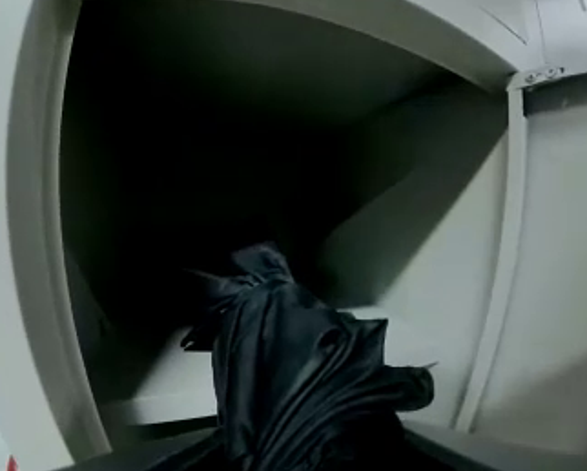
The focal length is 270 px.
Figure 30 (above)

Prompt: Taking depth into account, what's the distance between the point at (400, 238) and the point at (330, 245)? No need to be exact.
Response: Around 0.16 m.

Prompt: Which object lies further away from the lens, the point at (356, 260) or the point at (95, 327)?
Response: The point at (356, 260).

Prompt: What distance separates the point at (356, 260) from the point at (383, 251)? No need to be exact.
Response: Around 0.06 m.

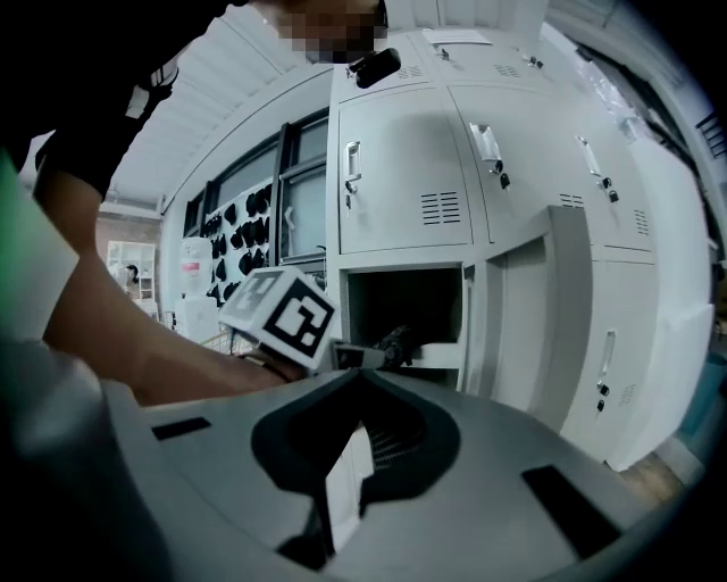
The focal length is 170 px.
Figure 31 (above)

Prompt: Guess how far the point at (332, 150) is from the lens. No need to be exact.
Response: Around 0.35 m.

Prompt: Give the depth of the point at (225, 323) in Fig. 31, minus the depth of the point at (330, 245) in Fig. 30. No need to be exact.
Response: -0.31 m.

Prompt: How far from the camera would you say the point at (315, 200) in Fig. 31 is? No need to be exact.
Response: Around 1.26 m.

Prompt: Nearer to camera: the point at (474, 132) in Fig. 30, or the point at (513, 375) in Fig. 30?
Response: The point at (513, 375) in Fig. 30.

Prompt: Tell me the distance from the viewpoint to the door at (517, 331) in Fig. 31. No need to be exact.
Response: Around 0.11 m.

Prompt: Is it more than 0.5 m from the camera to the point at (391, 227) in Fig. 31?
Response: No.

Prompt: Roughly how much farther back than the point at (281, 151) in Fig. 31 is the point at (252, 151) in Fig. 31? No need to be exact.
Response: Around 0.27 m.

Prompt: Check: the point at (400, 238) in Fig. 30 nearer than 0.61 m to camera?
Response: Yes.

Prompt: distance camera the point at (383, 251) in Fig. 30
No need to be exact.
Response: Around 0.31 m.

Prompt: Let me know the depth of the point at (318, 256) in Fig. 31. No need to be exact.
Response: Around 1.18 m.

